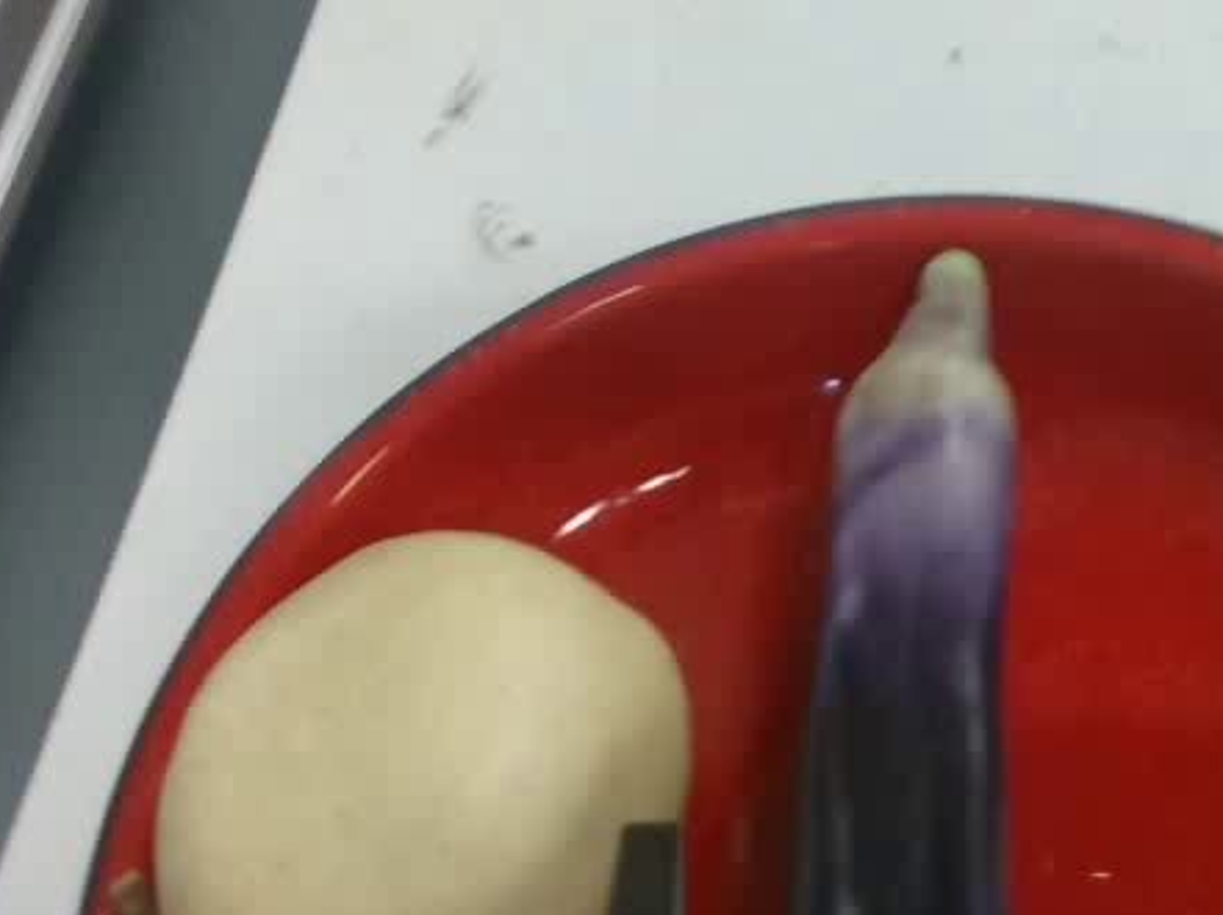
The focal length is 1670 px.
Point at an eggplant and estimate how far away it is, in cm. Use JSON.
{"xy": [911, 689], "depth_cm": 24.6}
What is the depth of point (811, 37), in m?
0.346
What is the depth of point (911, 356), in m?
0.268
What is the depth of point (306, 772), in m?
0.224
